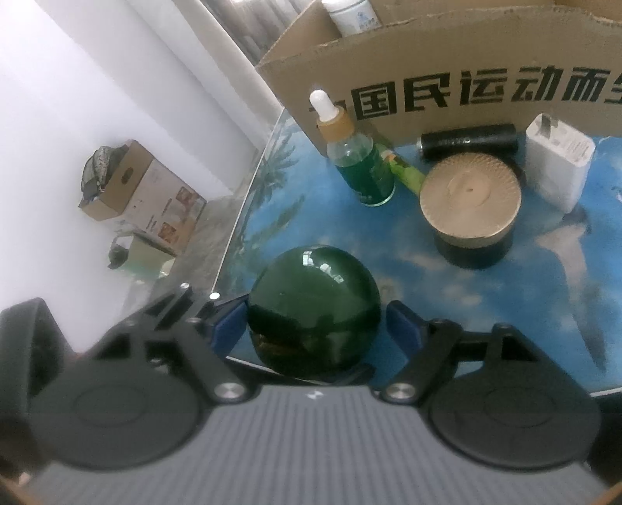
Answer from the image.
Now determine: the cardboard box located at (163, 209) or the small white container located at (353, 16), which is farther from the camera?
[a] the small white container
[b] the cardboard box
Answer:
b
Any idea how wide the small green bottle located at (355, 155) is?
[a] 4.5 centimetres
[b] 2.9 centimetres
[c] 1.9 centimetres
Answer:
b
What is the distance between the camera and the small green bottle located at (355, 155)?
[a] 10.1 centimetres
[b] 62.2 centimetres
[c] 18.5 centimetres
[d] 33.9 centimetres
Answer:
c
